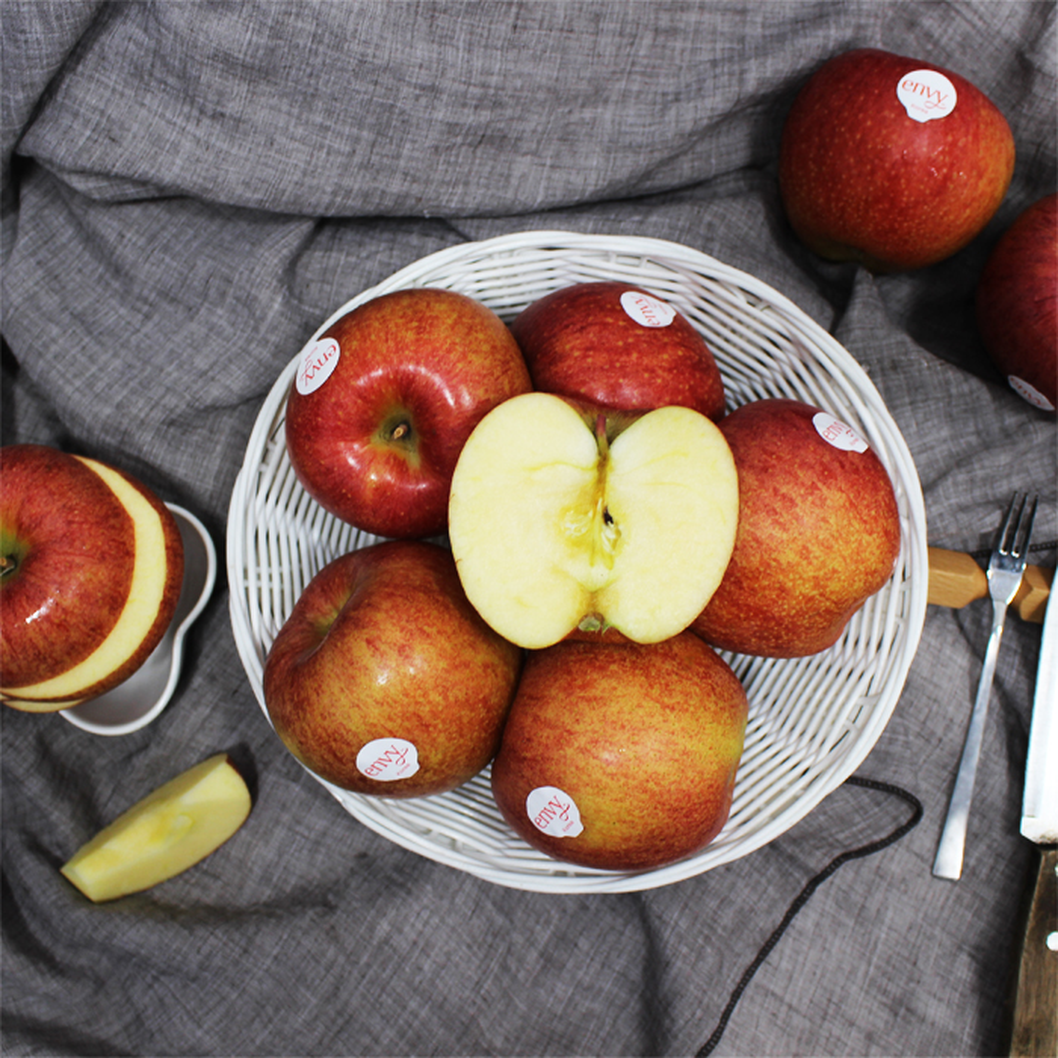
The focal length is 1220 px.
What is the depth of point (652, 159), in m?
0.443
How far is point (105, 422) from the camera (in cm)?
44.9
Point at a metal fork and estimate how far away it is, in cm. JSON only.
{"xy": [972, 747], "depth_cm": 43.4}
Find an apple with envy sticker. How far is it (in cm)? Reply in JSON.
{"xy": [389, 673], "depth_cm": 35.1}
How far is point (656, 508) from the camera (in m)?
0.347
